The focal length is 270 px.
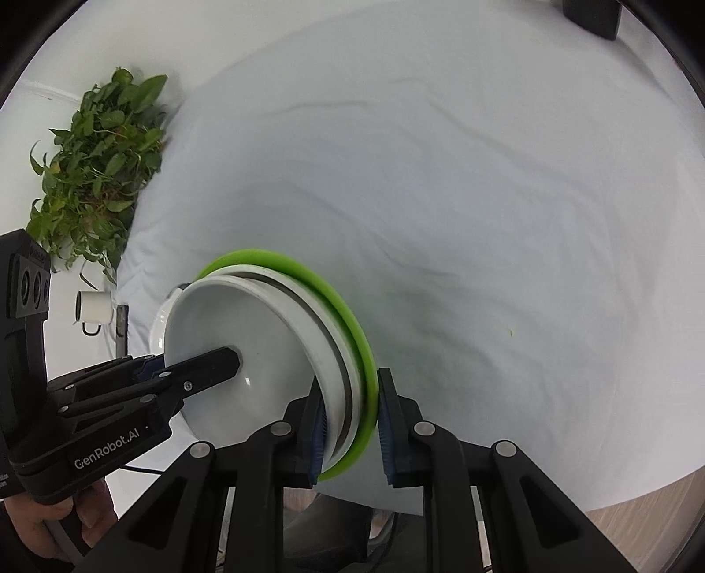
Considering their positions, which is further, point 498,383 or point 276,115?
point 276,115

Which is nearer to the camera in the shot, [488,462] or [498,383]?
[488,462]

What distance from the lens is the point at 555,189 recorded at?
0.202m

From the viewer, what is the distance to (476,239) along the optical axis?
9.25 inches

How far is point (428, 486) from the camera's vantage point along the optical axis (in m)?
0.061

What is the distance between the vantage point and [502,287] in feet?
0.728

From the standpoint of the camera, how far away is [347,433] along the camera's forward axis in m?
0.107

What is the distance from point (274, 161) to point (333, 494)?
0.456 meters

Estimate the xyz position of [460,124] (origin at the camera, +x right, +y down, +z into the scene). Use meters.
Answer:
(0.125, -0.208, 0.247)

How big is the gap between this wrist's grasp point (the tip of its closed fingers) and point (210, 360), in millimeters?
82

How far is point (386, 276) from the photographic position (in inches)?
10.58

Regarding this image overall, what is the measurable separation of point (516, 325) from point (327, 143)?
1.035ft

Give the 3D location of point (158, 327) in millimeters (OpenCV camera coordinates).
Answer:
(-344, 40, 393)

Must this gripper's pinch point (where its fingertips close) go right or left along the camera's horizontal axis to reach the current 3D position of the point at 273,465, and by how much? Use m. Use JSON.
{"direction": "left", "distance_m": 0.023}

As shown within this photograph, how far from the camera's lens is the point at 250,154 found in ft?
1.263

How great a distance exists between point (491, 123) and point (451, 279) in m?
0.197

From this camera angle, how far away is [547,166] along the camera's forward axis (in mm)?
205

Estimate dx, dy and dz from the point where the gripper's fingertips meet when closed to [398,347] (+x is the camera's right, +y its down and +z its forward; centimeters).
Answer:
(4.3, 0.5, 12.8)

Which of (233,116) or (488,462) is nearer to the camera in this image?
(488,462)

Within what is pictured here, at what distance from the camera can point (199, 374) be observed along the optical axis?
0.130 metres

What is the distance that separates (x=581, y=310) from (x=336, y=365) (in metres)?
0.235

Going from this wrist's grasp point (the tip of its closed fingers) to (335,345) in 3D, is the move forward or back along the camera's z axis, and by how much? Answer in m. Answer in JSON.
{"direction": "back", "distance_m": 0.023}

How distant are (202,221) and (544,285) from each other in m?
0.511

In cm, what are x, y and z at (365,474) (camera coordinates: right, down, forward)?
(1.4, 18.2, 25.1)

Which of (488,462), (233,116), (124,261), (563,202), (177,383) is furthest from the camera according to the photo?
(124,261)

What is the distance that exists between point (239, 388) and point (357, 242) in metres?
0.192

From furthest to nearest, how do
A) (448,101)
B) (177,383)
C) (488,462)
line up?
(448,101) > (177,383) > (488,462)
